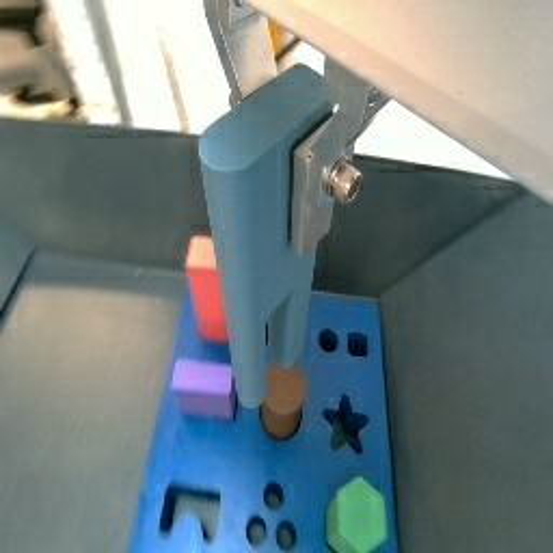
Q: how far away is the surface at [240, 497] from the camera in this shot
[A] 73.9 inches
[B] 21.9 inches
[C] 11.9 inches
[D] 40.2 inches
A: C
Q: how far away is the surface at [325, 389] from the camera in this shot
[A] 21.1 inches
[B] 13.8 inches
A: B
Q: how far away is the surface at [128, 29] from the camera in this shot
[A] 26.7 inches
[B] 15.4 inches
A: B
Q: how far away is the surface at [262, 333] from the camera in this shot
[A] 7.0 inches
[B] 10.9 inches
A: A
Q: how far away is the surface at [167, 163] from the camera in this shot
[A] 15.4 inches
[B] 29.9 inches
A: A
Q: how far away is the surface at [547, 420] from the camera in this shot
[A] 30.6 inches
[B] 15.4 inches
[C] 21.7 inches
[D] 10.9 inches
A: D
